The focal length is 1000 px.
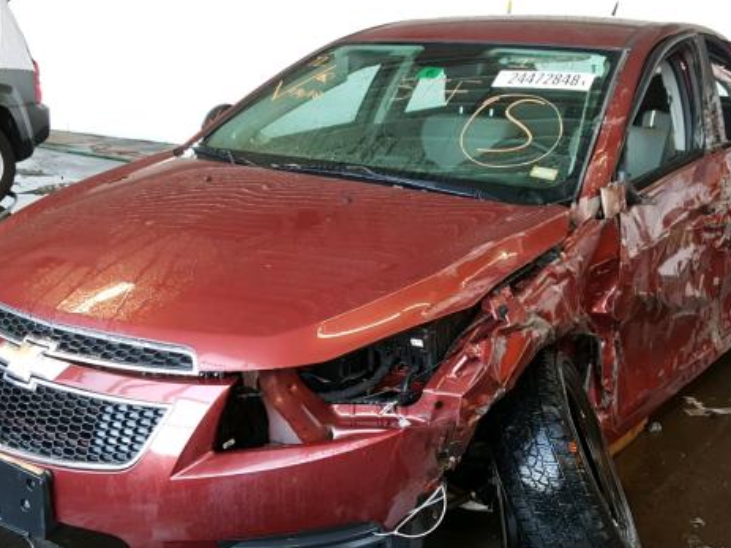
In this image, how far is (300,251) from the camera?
8.77ft

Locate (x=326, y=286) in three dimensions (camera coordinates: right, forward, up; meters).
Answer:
(-0.10, 2.47, -0.03)

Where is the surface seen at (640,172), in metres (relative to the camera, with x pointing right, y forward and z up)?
(0.92, 3.39, 0.34)

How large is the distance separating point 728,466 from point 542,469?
1.49 meters

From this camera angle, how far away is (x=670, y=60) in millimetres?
3776

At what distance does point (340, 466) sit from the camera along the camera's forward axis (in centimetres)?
231

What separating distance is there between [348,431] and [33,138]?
6752mm

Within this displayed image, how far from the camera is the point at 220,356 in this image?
2.28 meters

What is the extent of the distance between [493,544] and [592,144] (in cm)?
130

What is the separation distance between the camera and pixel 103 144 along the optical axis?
11855mm

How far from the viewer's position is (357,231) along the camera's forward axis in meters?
2.80

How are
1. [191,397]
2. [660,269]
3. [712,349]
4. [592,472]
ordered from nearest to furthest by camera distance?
1. [191,397]
2. [592,472]
3. [660,269]
4. [712,349]

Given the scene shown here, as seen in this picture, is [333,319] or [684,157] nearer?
[333,319]

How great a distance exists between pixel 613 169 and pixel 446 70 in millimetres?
850

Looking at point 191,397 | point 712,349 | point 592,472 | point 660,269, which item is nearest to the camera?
point 191,397

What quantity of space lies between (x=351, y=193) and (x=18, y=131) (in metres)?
5.82

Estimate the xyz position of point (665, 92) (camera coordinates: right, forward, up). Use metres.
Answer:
(1.12, 3.78, 0.68)

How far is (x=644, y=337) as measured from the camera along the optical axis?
11.0ft

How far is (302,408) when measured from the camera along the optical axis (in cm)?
236

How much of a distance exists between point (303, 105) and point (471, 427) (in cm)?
186

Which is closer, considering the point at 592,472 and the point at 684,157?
the point at 592,472

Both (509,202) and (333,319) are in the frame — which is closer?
(333,319)

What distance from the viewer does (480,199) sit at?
3.10 m
